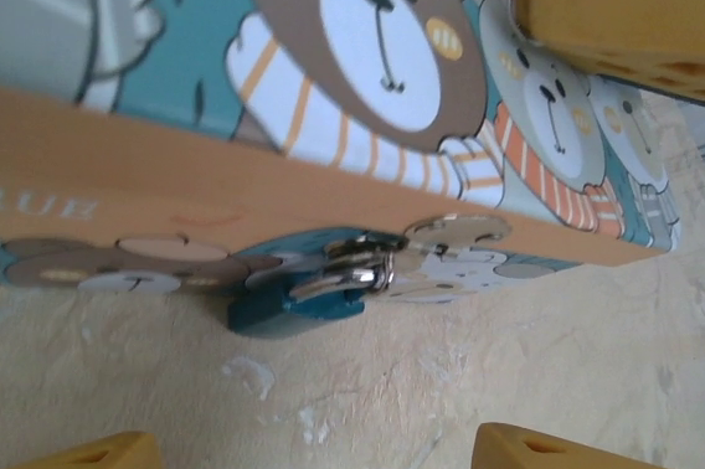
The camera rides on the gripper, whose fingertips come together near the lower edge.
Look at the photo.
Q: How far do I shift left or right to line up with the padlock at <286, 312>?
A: 7 millimetres to the left
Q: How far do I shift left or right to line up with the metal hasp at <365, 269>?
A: 9 millimetres to the right
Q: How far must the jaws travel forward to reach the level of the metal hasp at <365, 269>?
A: 15 millimetres
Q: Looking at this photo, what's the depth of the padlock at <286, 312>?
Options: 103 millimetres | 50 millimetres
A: 103 millimetres
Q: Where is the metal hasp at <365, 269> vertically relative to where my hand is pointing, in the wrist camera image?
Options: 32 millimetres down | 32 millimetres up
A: 32 millimetres up
